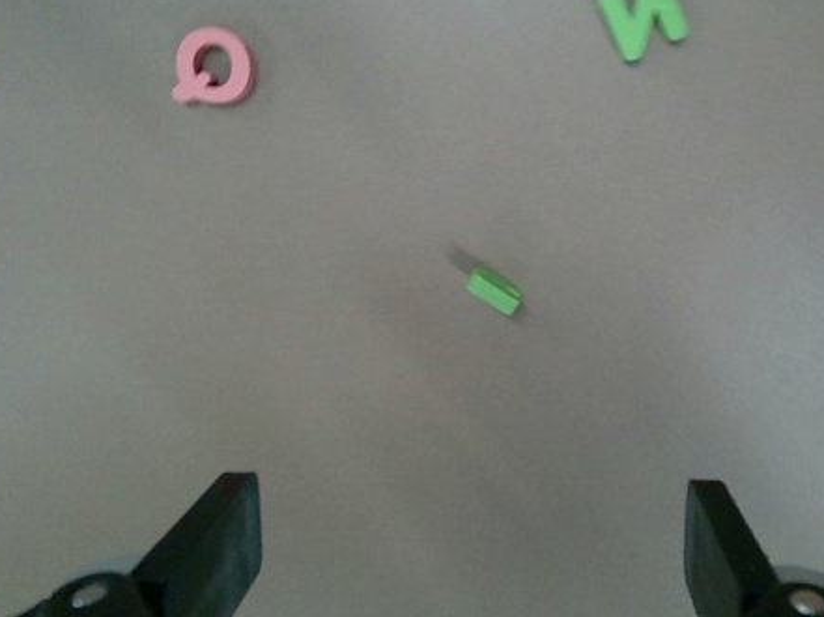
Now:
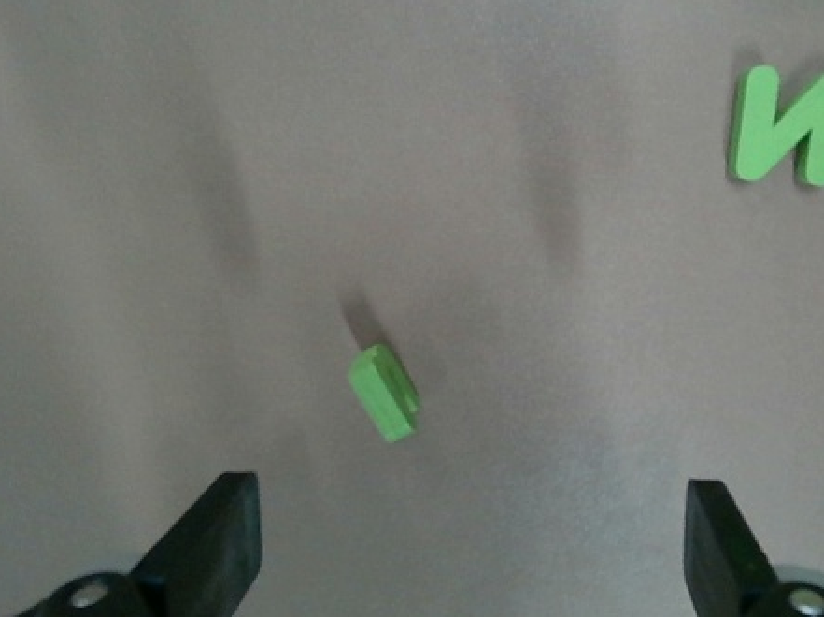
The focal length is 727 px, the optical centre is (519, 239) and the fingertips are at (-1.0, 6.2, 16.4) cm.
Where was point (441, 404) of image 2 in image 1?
[533, 284]
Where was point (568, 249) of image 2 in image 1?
[557, 157]
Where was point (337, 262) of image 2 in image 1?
[432, 234]
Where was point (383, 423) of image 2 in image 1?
[500, 305]
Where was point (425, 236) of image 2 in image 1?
[471, 193]
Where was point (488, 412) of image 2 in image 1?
[563, 275]
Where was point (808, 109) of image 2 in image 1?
out of view
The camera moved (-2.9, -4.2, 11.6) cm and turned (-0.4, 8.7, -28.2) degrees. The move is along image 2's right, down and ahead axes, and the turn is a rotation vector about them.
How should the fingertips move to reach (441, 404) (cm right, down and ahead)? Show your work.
Match in image 1: (533, 284)
Lens distortion: small
Without the rotation = (533, 284) rotated by (0.4, -8.7, 28.2) degrees = (404, 254)
Shift in y = 254 - 404 = -150 px
Pixels from centre = 254 - 239 = 15 px
Depth = (focal length · move down - pixels from centre · move ahead) / shift = (727 · (-4.2) - 15 · 11.6) / (-150) = (-3053.4 - 174) / (-150) = -3227.4 / (-150) = 21.5 cm
Right of the camera = (x - centre x) · depth / focal length = (441 - 519) · 21.5 / 727 = -2.3 cm
Down from the camera = (y - centre y) · depth / focal length = (404 - 239) · 21.5 / 727 = 4.9 cm
Offset = (right, down, depth) - fingertips = (-2.3, 4.9, 21.5) - (-1.0, 6.2, 16.4) = (-1.3, -1.3, 5.1) cm
Between the fingers? no
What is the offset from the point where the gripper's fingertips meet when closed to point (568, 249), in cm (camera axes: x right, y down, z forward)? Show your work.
Match in image 1: (557, 157)
Lens distortion: small
Without the rotation = (557, 157) rotated by (0.4, -8.7, 28.2) degrees = (486, 153)
Shift in y = 153 - 249 = -96 px
Pixels from centre = 153 - 239 = -86 px
Depth = (focal length · move down - pixels from centre · move ahead) / shift = (727 · (-4.2) - (-86) · 11.6) / (-96) = (-3053.4 - (-997.6)) / (-96) = -2055.8 / (-96) = 21.4 cm
Right of the camera = (x - centre x) · depth / focal length = (568 - 519) · 21.4 / 727 = 1.4 cm
Down from the camera = (y - centre y) · depth / focal length = (249 - 239) · 21.4 / 727 = 0.3 cm
Offset = (right, down, depth) - fingertips = (1.4, 0.3, 21.4) - (-1.0, 6.2, 16.4) = (2.4, -5.9, 5.0) cm
Between the fingers? no
